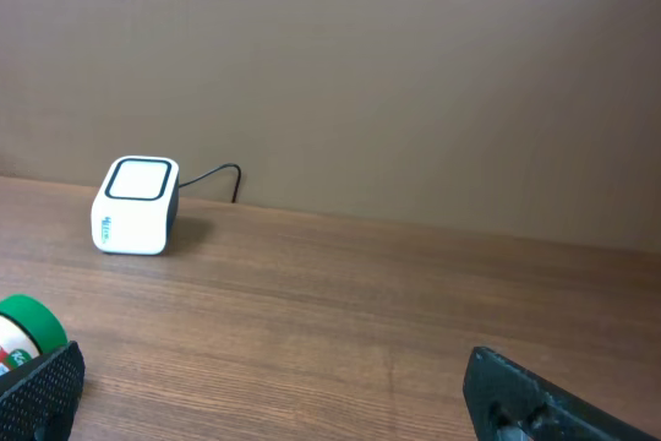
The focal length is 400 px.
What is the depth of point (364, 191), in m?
0.61
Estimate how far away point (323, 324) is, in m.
0.40
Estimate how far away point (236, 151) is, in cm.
61.0
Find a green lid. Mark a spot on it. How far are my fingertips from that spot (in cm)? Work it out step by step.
Where the fingertips would meet: at (273, 365), depth ≈ 9.5 cm
Green lid: at (21, 308), depth ≈ 28.6 cm
Ahead = object depth - fingertip depth = 28.6 - 9.5 = 19.1 cm
Right of the fingertips ≈ -18.3 cm
Down from the fingertips ≈ 3.0 cm
Distance = √(ahead² + right² + down²) = √(19.1² + (-18.3)² + 3.0²) = 26.6 cm
